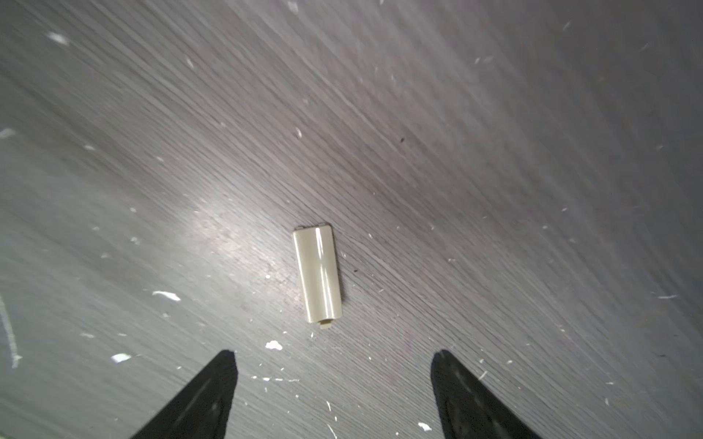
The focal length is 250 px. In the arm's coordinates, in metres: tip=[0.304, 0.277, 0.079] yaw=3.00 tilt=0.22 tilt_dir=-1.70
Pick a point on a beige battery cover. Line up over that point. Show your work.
Beige battery cover: pixel (313, 240)
Spot straight below the gripper: (333, 282)
Gap right in the picture ≈ -0.012 m
Gap up in the picture ≈ 0.026 m
Picture right, in the arm's axes = (cos(yaw), sin(yaw)) = (cos(3.00), sin(3.00)) = (-0.990, 0.141)
Picture up, in the arm's axes = (-sin(yaw), cos(yaw)) = (-0.141, -0.990)
Move = gap right · picture right + gap up · picture up = -0.012 · (-0.990, 0.141) + 0.026 · (-0.141, -0.990) = (0.008, -0.027) m
Target = tip + move = (0.304, 0.277) + (0.008, -0.027) = (0.312, 0.250) m
Length of the move = √(0.008² + (-0.027)²) = 0.028 m
Lined up before the move (within 0.02 m)? 0.028 ≥ 0.02, so no
